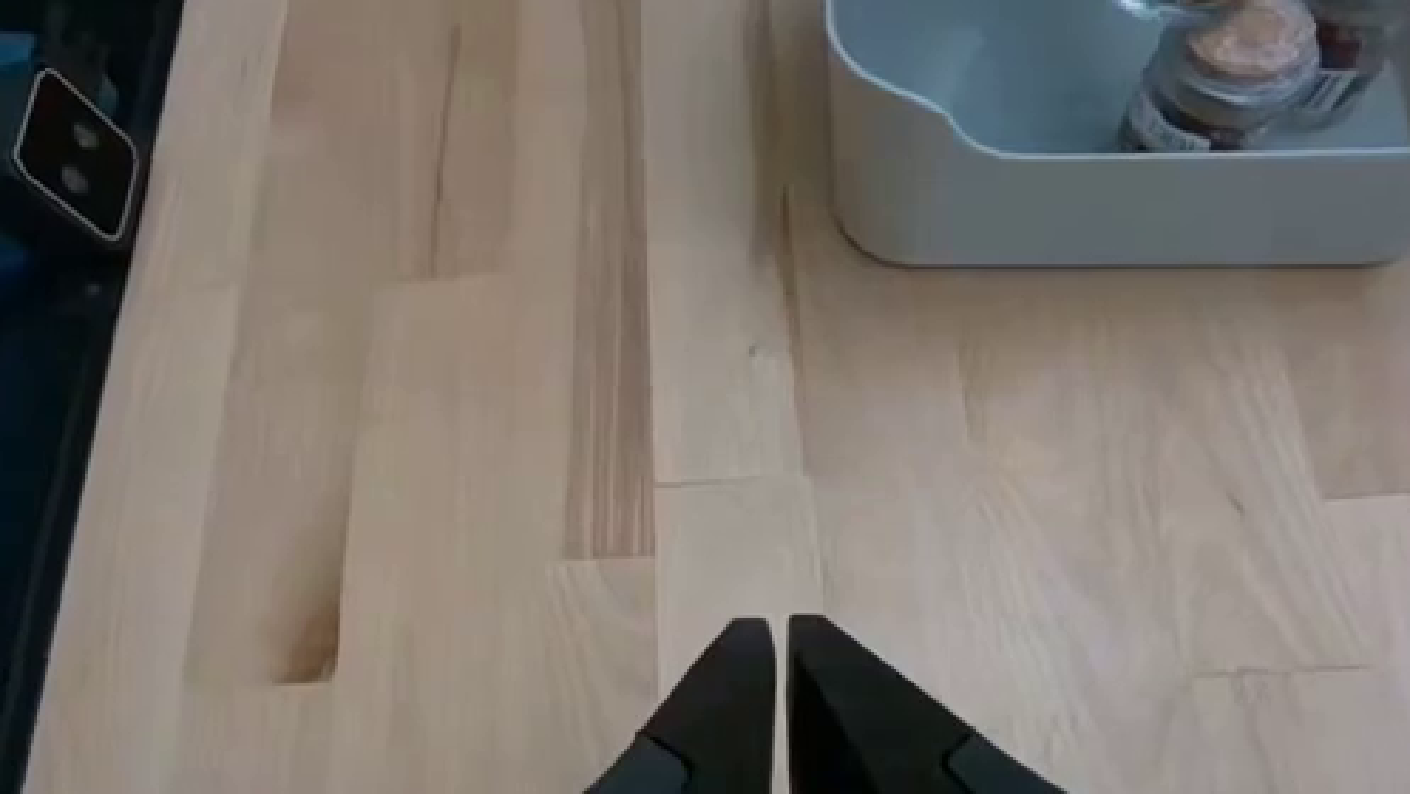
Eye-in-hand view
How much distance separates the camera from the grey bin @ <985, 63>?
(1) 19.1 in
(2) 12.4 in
(2) 12.4 in
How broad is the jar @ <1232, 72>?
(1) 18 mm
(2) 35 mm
(2) 35 mm
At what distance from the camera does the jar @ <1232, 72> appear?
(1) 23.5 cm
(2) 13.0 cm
(1) 23.5 cm
